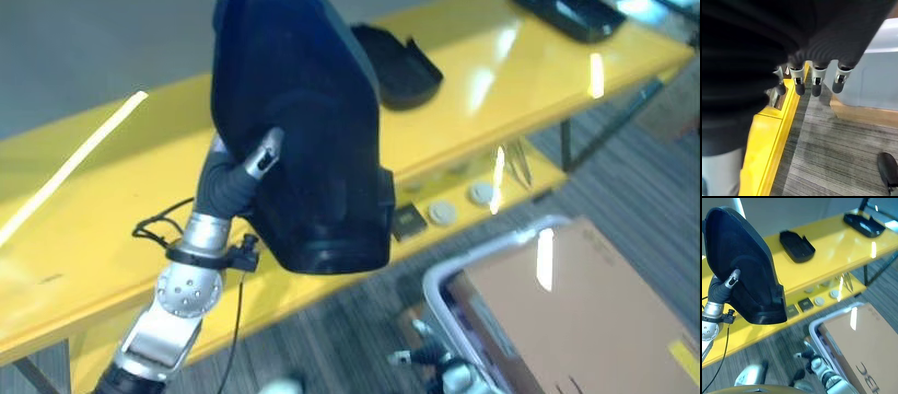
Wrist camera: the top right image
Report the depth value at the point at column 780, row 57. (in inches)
2.5

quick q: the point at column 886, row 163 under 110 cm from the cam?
yes

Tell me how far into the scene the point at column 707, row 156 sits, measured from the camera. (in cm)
5.6

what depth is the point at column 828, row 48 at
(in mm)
88

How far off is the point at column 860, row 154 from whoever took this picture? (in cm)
54.9

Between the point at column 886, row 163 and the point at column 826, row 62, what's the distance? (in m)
0.522

